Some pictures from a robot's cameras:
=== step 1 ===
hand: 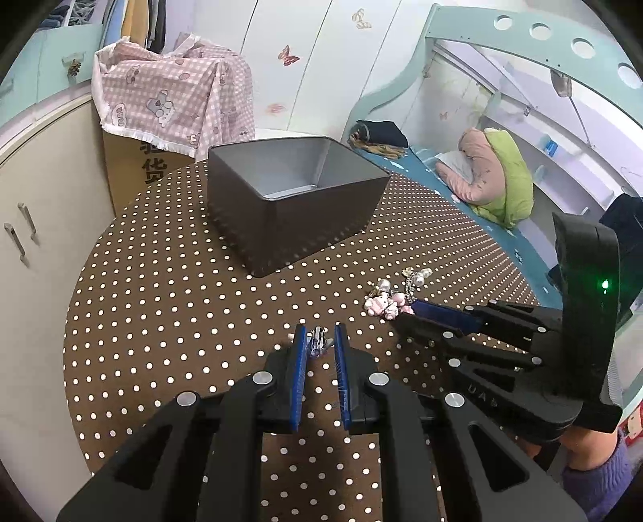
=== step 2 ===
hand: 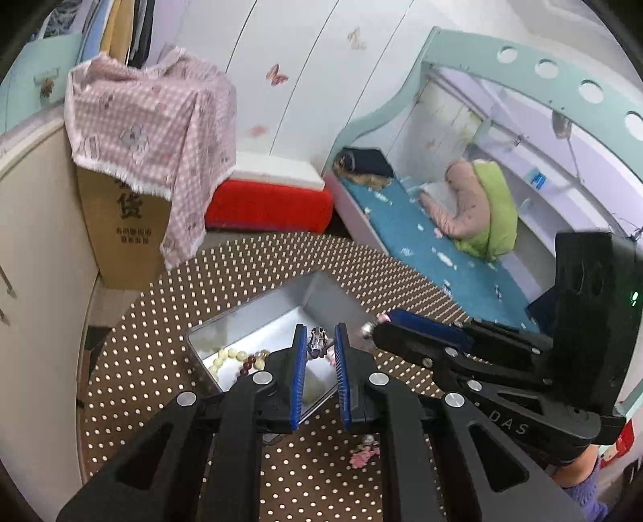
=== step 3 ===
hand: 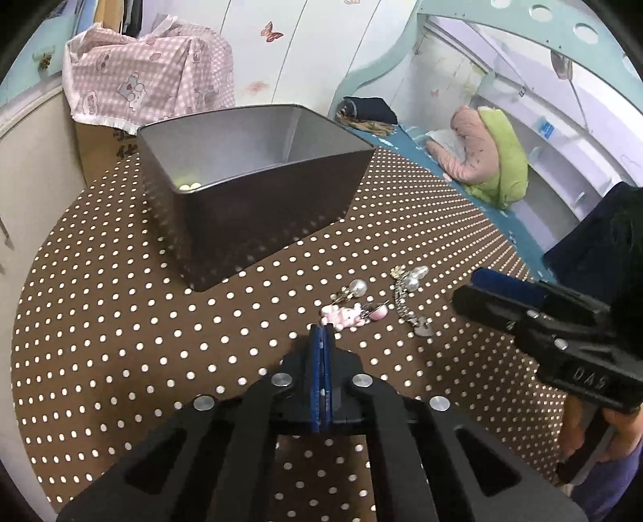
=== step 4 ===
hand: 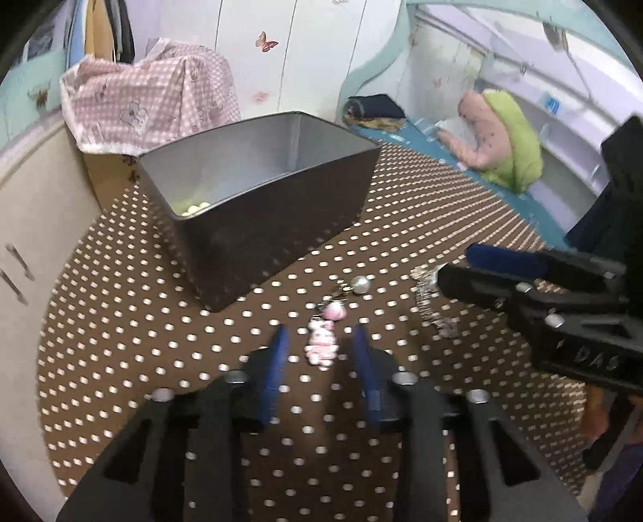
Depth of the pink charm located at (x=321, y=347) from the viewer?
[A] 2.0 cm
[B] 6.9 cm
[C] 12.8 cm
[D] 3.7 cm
[C]
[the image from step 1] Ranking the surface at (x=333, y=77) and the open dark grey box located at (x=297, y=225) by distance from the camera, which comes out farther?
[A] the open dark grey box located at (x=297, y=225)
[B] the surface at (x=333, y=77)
[B]
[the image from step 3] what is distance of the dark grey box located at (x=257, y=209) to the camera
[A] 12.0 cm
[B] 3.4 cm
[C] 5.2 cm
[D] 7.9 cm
[A]
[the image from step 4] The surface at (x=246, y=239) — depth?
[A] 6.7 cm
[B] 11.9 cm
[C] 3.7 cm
[B]
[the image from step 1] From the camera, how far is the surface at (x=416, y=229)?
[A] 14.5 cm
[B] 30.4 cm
[B]
